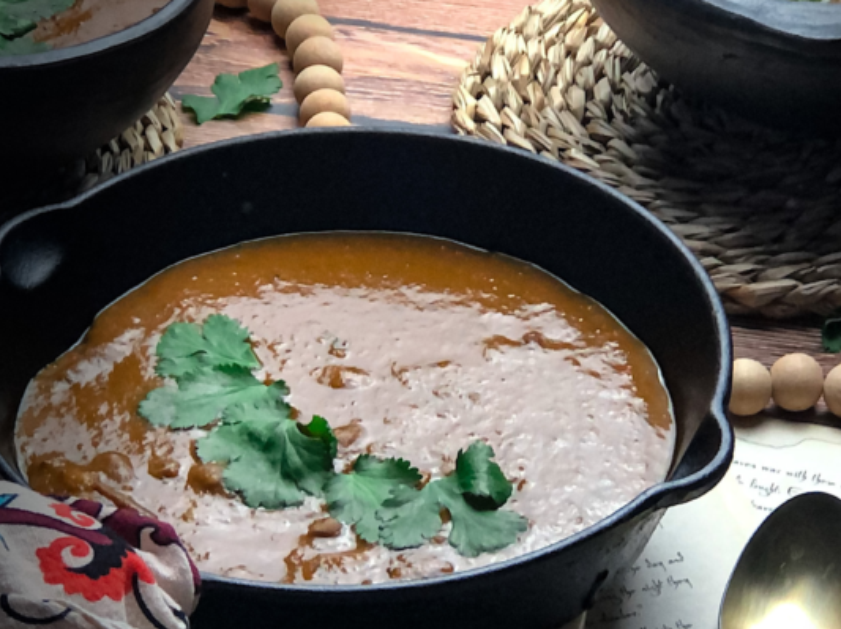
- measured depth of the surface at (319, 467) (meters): 0.595
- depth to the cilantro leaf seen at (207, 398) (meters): 0.623
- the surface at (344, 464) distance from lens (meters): 0.602
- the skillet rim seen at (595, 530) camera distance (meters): 0.518
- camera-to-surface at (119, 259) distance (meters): 0.666
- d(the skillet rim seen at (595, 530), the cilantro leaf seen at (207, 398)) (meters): 0.164
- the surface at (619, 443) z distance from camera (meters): 0.619
